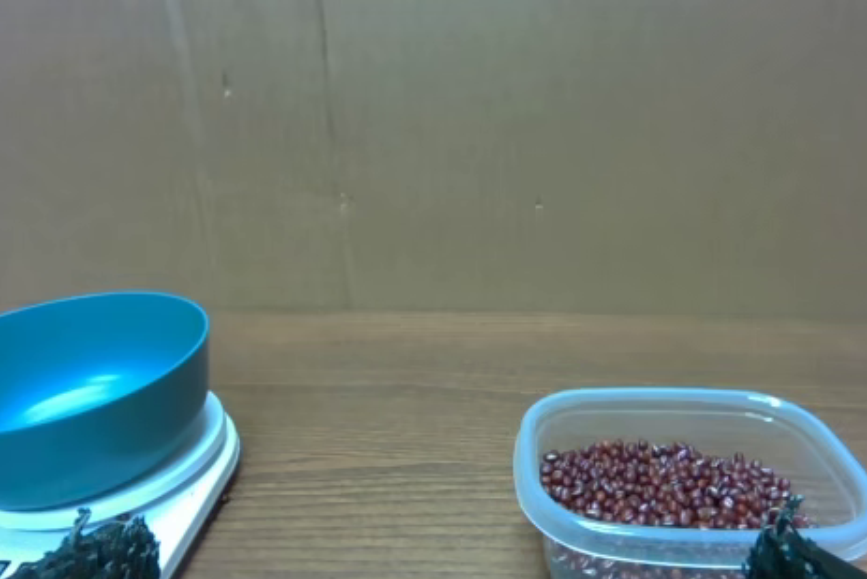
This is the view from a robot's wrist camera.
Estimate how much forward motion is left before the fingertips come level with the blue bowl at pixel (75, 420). That'd be 17.1 cm.
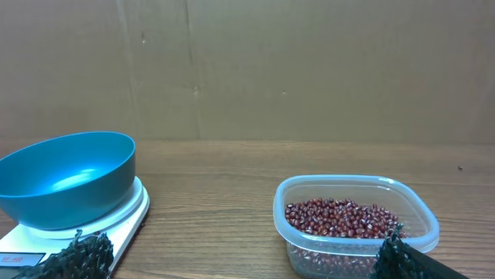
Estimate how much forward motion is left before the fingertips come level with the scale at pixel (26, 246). That'd be 16.9 cm.
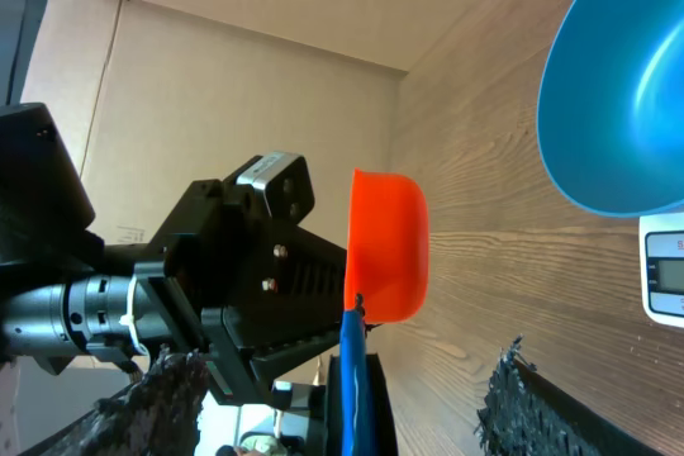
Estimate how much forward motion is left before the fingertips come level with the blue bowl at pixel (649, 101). That'd be 21.9 cm.
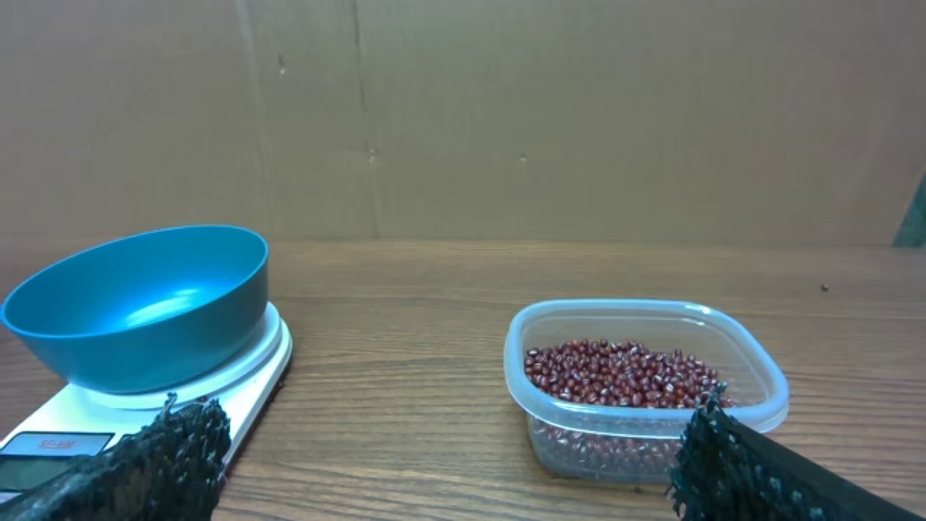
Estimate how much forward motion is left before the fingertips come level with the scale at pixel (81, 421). That'd be 16.9 cm.
